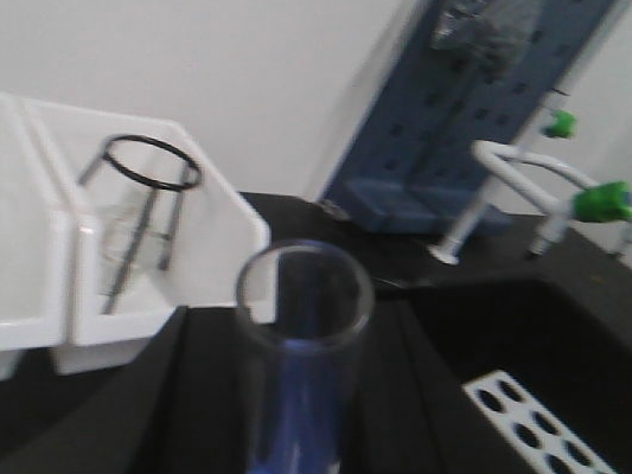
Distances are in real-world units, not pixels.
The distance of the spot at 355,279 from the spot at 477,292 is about 83.8 centimetres.
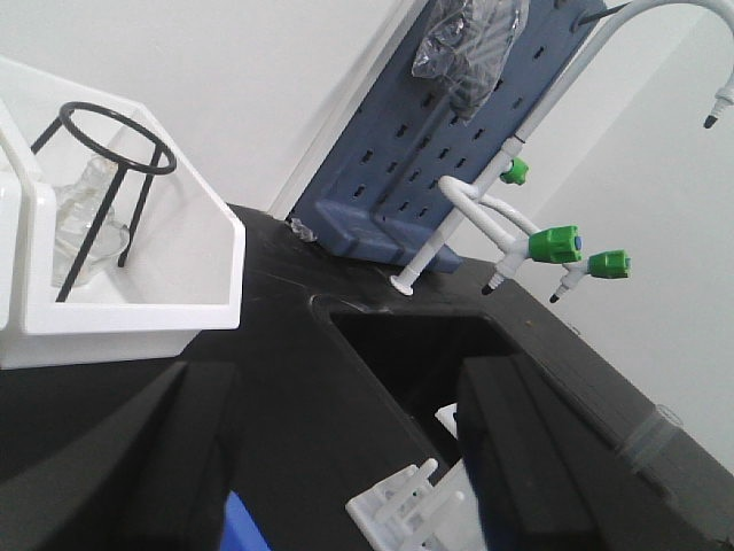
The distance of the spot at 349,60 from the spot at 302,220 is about 23.0 centimetres.
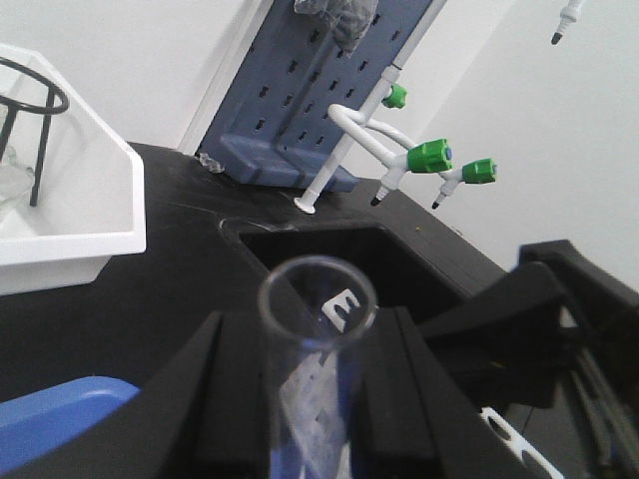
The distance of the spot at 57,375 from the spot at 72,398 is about 5.6 centimetres.
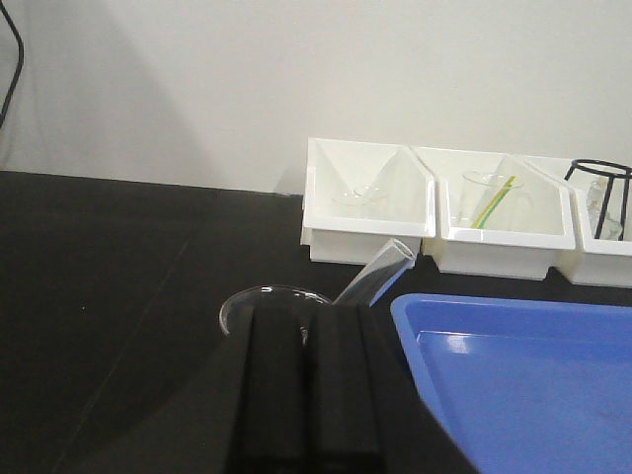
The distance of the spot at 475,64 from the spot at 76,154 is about 67.3 centimetres.
